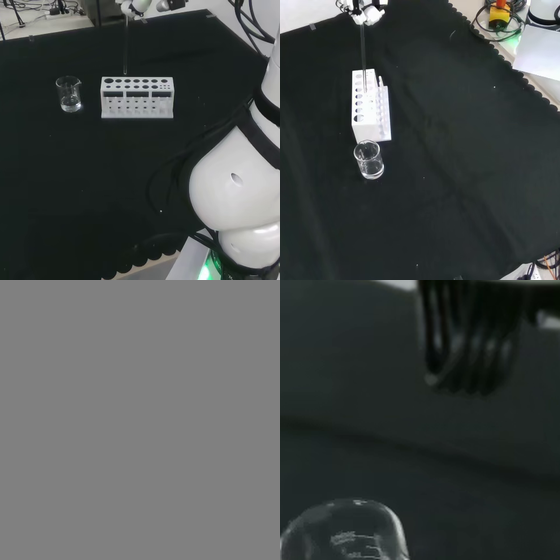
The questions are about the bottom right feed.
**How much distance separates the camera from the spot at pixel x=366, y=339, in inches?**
about 29.8 in

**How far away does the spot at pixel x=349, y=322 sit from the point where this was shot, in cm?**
about 78.7 cm

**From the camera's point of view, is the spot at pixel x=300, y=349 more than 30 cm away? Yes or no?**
yes

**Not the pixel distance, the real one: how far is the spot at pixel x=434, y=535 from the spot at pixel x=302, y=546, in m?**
about 0.129 m

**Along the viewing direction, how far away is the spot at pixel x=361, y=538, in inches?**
about 17.9 in

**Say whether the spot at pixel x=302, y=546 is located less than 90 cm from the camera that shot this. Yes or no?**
yes

